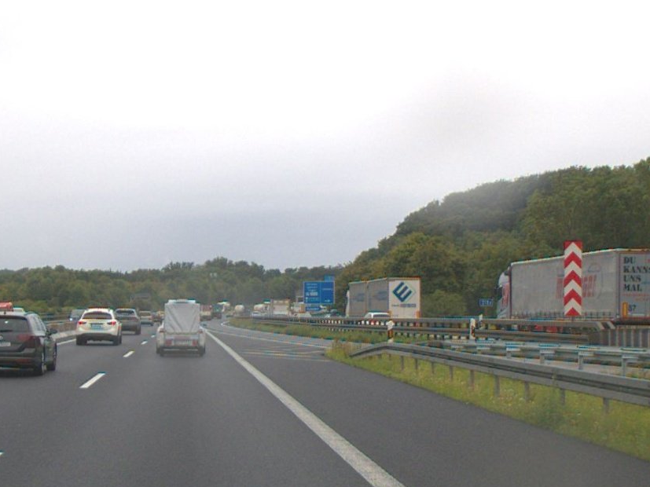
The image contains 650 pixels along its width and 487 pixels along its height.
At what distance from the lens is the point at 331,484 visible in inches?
449

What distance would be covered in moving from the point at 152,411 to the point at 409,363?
668 inches

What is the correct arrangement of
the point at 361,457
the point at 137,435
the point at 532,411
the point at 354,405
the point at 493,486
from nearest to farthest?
the point at 493,486, the point at 361,457, the point at 137,435, the point at 532,411, the point at 354,405

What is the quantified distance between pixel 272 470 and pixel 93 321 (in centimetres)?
4507

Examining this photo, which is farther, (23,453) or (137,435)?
(137,435)

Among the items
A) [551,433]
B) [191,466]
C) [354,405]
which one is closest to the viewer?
[191,466]

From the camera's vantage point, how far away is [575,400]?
20.7m

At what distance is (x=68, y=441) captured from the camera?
14.7 meters

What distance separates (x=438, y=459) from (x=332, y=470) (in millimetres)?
1666

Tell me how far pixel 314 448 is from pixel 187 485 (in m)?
3.61

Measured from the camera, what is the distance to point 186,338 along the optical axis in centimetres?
4329

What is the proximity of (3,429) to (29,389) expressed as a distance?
8.20 m

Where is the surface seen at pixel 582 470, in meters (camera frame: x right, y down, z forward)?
(2.58, 2.19, 12.96)

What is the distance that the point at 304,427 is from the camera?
17.2 m

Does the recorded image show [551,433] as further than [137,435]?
Yes

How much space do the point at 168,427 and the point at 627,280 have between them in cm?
4046

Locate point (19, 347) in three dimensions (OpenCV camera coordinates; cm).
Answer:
(-686, 222, 2799)

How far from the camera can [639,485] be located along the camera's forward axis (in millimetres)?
11702

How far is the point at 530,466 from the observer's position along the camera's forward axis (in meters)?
13.2

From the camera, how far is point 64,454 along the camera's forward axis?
13497mm

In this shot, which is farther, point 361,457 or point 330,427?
point 330,427

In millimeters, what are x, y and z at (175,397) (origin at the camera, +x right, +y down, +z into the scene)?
(-2683, 2647, 22642)

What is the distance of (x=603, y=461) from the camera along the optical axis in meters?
13.8
